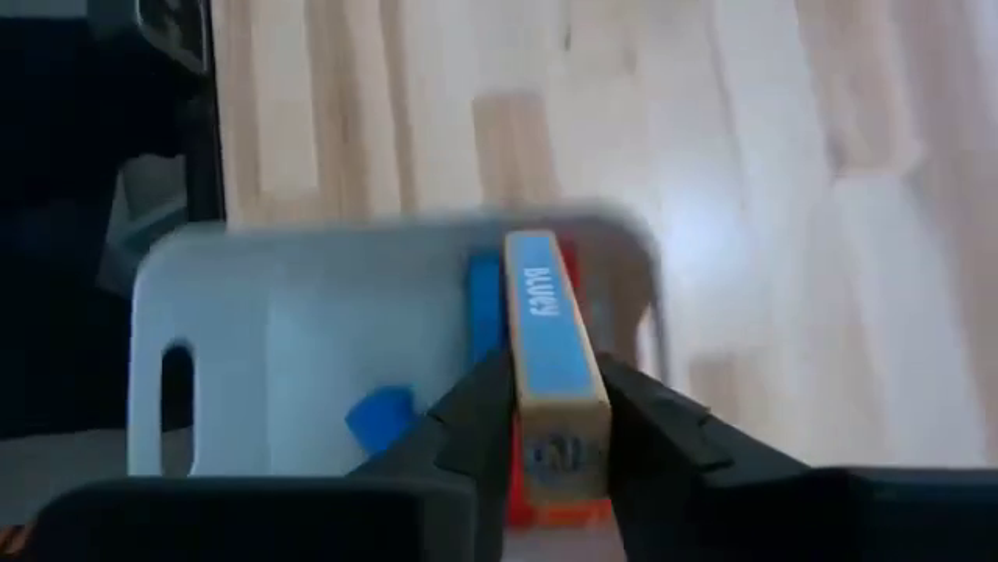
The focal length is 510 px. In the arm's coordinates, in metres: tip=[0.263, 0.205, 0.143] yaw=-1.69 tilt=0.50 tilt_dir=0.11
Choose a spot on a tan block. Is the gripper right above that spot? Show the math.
Tan block: pixel (555, 375)
Going straight down, the gripper lands at: (557, 366)
Error right in the image ≈ 0.001 m
Error up in the image ≈ 0.000 m
Image right, in the arm's axes = (cos(yaw), sin(yaw)) = (cos(-1.69), sin(-1.69)) = (-0.119, -0.993)
Image up, in the arm's axes = (-sin(yaw), cos(yaw)) = (0.993, -0.119)
Move = error right × image right + error up × image up = 0.001 × (-0.119, -0.993) + 0.000 × (0.993, -0.119) = (0.000, -0.001) m
New position = tip + move = (0.263, 0.205) + (0.000, -0.001) = (0.263, 0.204) m
Distance to move = √(0.000² + (-0.001)²) = 0.001 m
Lined up (within 0.02 m)? 0.001 < 0.02, so yes
